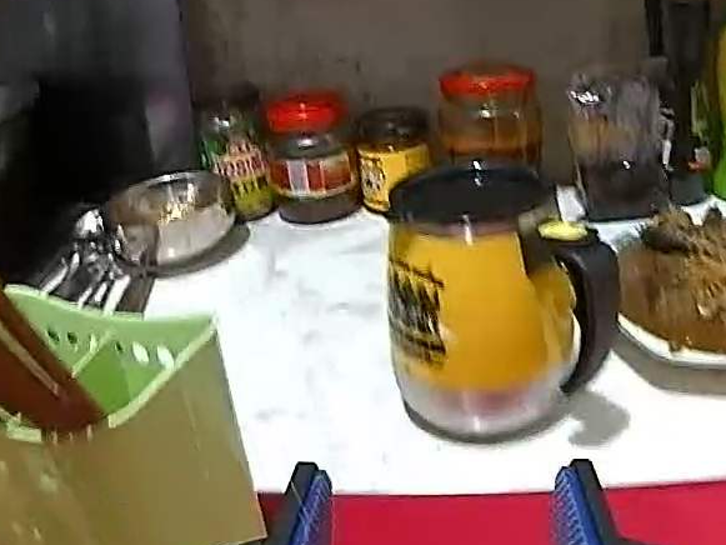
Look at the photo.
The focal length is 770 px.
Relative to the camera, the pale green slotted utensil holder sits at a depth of 26 centimeters.
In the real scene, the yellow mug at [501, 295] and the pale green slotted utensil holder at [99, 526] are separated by 22 centimeters, point to point.
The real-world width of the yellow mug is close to 12 centimeters.
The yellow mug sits 38 centimeters from the camera.
